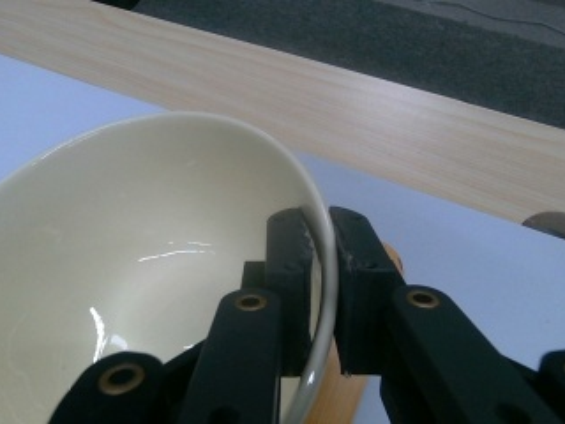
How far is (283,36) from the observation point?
123.4 centimetres

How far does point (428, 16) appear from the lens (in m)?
1.275

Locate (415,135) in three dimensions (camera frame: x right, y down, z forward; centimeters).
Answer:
(8.1, -4.7, 23.4)

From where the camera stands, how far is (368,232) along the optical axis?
89 millimetres

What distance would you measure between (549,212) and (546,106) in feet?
3.623

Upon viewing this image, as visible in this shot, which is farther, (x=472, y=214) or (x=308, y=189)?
(x=472, y=214)

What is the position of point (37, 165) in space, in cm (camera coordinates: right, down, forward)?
(-7.0, -1.3, 10.8)

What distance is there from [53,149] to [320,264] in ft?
0.273

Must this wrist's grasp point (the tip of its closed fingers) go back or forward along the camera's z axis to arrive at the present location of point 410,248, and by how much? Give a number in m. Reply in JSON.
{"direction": "forward", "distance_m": 0.063}

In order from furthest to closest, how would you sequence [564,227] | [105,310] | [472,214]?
[564,227] → [472,214] → [105,310]

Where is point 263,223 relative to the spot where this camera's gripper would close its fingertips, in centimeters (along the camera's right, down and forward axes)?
(-1.4, -0.3, 1.2)

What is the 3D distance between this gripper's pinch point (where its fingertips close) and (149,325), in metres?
0.073

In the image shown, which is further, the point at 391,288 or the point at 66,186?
the point at 66,186

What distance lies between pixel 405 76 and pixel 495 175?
103.0 cm

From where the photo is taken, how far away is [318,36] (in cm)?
123.2

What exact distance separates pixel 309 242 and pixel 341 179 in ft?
0.369

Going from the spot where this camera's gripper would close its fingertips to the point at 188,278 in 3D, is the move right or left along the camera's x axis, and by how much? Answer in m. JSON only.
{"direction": "left", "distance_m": 0.045}

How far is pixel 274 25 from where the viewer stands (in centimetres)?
125.9

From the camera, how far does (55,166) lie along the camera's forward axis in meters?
0.112

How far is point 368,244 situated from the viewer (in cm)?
8.4

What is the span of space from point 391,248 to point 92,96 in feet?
0.622

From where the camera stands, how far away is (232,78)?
0.261 m

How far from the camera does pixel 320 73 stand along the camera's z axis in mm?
261

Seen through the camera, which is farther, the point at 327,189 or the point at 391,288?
the point at 327,189

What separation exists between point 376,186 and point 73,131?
0.553ft

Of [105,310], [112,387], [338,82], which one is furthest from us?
[338,82]

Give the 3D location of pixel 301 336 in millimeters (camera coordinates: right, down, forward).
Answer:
(4, 24, 73)
